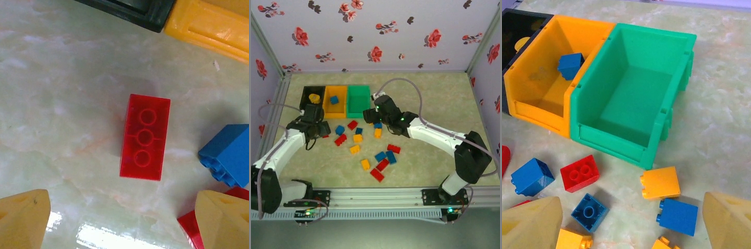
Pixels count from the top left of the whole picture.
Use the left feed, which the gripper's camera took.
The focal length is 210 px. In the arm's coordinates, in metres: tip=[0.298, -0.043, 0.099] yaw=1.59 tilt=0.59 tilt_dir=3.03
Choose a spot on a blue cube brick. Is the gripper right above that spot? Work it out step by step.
Blue cube brick: pixel (238, 153)
Going straight down, the gripper lands at: (114, 164)
Offset right in the picture ≈ 0.091 m
Offset up in the picture ≈ 0.012 m
Picture right, in the arm's axes = (cos(yaw), sin(yaw)) = (cos(1.59), sin(1.59)) = (-0.019, 1.000)
Picture up, in the arm's axes = (-sin(yaw), cos(yaw)) = (-1.000, -0.019)
Move = offset right · picture right + offset up · picture up = 0.091 · (-0.019, 1.000) + 0.012 · (-1.000, -0.019) = (-0.014, 0.091) m
Target = tip + move = (0.298, -0.043) + (-0.014, 0.091) = (0.284, 0.048) m
Distance to move = √((-0.014)² + 0.091²) = 0.092 m
Lined up (within 0.02 m)? 0.092 ≥ 0.02, so no
